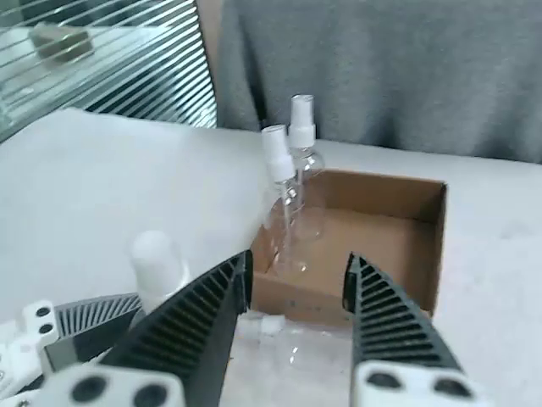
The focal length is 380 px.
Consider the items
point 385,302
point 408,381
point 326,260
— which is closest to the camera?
point 408,381

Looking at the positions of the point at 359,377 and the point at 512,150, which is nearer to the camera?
the point at 359,377

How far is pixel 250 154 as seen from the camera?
0.559 meters

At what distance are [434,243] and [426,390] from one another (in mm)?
365

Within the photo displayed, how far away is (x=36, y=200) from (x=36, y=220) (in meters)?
0.048

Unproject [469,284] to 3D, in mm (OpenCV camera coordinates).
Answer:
(185, 78, 369)

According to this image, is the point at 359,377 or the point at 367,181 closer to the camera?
the point at 359,377

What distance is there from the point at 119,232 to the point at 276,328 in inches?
9.38

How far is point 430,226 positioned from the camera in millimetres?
428

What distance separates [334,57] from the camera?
527mm

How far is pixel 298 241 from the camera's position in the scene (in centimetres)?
42.4

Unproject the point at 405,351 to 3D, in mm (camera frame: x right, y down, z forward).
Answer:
(28, 32, 83)

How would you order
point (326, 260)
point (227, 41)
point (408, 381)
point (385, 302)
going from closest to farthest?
1. point (408, 381)
2. point (385, 302)
3. point (326, 260)
4. point (227, 41)

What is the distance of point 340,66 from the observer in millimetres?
533

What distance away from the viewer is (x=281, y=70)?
1.883 feet

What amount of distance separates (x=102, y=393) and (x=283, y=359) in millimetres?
266

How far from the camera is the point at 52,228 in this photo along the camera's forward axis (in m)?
0.487

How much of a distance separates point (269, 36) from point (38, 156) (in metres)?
0.420

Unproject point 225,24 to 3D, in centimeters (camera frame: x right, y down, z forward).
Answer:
(-7.4, -25.5, 54.4)

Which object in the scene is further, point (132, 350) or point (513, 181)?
point (513, 181)

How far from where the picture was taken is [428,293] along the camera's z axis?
35.1 cm

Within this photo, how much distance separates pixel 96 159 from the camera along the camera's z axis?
23.65 inches

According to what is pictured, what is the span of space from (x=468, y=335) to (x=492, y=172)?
0.250 m
